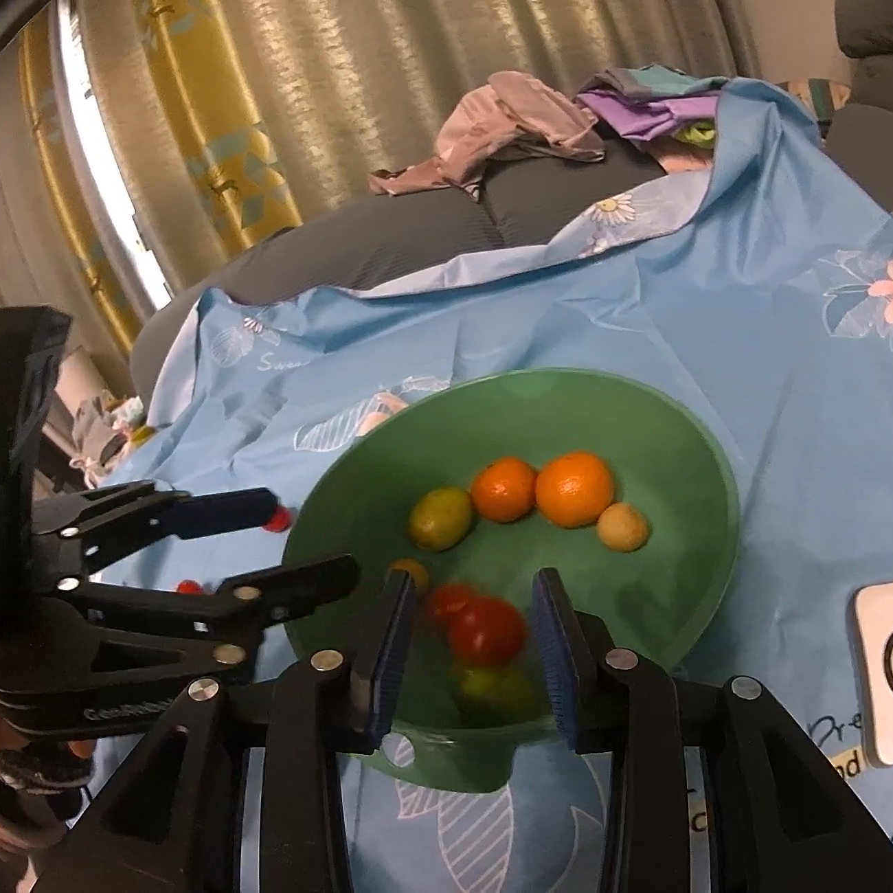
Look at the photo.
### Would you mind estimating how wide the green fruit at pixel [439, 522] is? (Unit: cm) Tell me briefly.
The green fruit at pixel [439, 522]: about 3.8 centimeters.

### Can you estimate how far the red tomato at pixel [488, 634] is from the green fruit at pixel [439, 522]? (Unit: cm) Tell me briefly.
The distance is about 9.8 centimeters.

